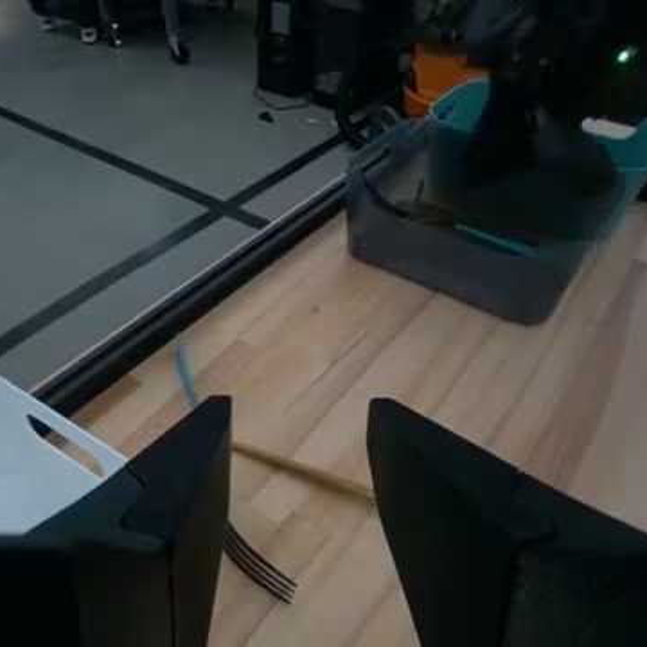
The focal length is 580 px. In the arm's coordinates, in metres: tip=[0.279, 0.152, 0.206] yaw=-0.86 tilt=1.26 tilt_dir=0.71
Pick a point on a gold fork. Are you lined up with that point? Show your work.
Gold fork: pixel (288, 471)
Going straight down, the gripper lands: below the image
Gap right in the image ≈ 0.010 m
Gap up in the image ≈ 0.150 m
Image right, in the arm's axes = (cos(yaw), sin(yaw)) = (cos(-0.86), sin(-0.86)) = (0.652, -0.758)
Image up, in the arm's axes = (-sin(yaw), cos(yaw)) = (0.758, 0.652)
Move = gap right × image right + gap up × image up = 0.010 × (0.652, -0.758) + 0.150 × (0.758, 0.652) = (0.120, 0.090) m
New position = tip + move = (0.279, 0.152) + (0.120, 0.090) = (0.399, 0.242) m
Distance to move = √(0.120² + 0.090²) = 0.150 m
Lined up (within 0.02 m)? 0.150 ≥ 0.02, so no
